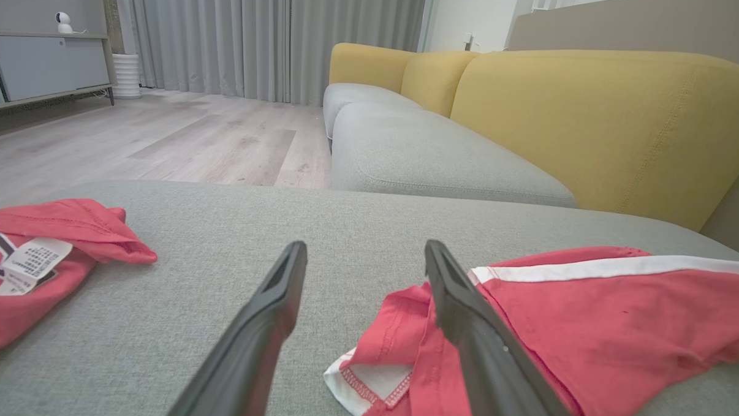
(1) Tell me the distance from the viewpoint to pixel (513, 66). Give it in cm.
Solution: Roughly 115.5 cm.
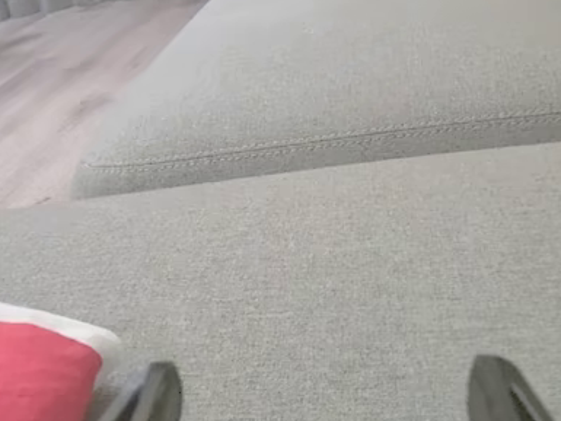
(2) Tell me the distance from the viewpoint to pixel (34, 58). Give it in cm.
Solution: Roughly 283.2 cm.
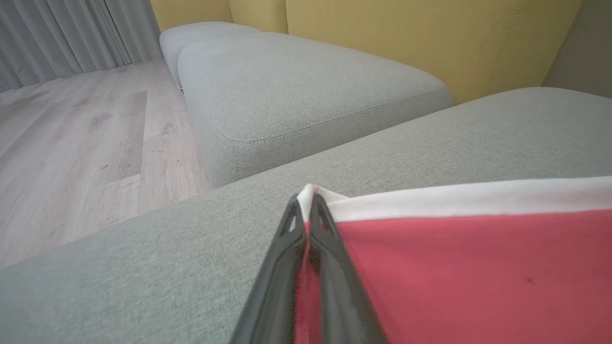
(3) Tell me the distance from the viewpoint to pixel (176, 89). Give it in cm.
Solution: Roughly 171.3 cm.
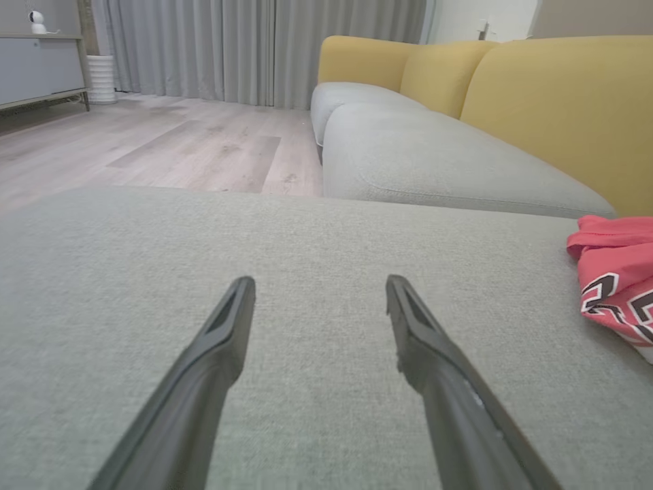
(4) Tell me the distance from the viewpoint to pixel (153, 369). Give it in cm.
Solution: Roughly 17.3 cm.
